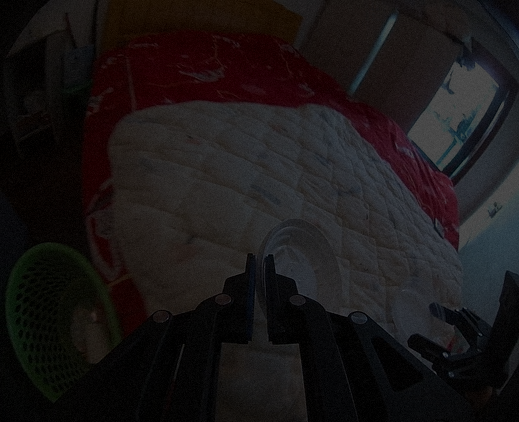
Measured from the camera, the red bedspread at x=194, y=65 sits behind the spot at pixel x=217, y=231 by 16.5 inches.
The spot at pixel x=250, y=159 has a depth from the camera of 12.0 inches.
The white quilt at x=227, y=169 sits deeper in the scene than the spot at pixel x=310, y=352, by 8.6 inches.
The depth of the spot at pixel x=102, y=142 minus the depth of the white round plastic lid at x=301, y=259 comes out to 5.9 inches.
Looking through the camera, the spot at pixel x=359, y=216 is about 13.0 inches away.
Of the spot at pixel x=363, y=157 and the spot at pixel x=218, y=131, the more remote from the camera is the spot at pixel x=363, y=157.
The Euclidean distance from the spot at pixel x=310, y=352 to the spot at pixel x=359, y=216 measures 12.8 inches.
